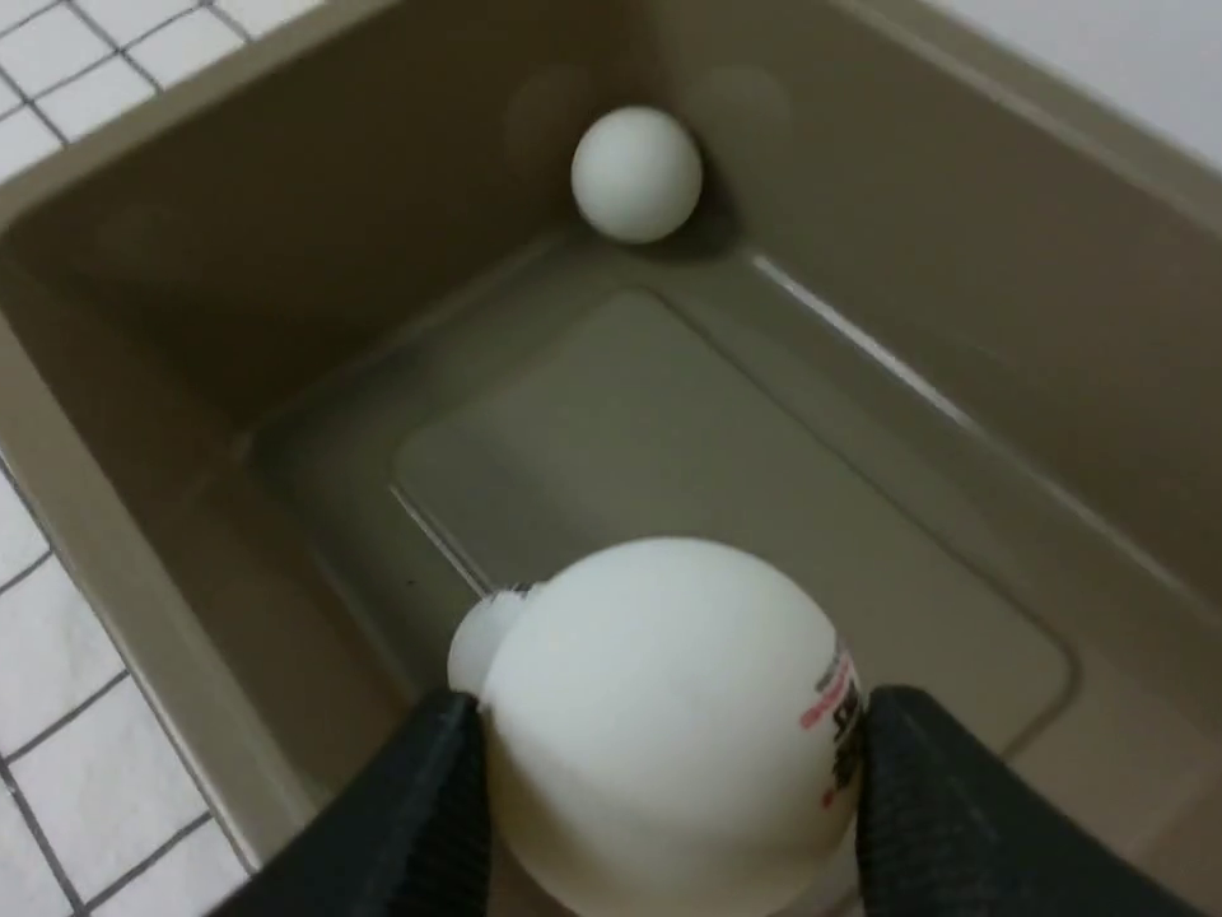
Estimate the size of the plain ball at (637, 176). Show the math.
Real span: about 4.2 cm
Edge pixels: (637, 107), (637, 242)
Span in the image = 242 - 107 = 135 px
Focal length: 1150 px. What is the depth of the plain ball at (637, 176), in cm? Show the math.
Depth = focal length * real span / span in the image = 1150 * 4.2 / 135 = 35.8 cm
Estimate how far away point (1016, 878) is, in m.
0.081
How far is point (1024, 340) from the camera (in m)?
0.313
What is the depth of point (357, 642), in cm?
30.5
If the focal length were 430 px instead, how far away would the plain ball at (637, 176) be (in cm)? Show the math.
Depth = focal length * real span / span in the image = 430 * 4.2 / 135 = 13.4 cm
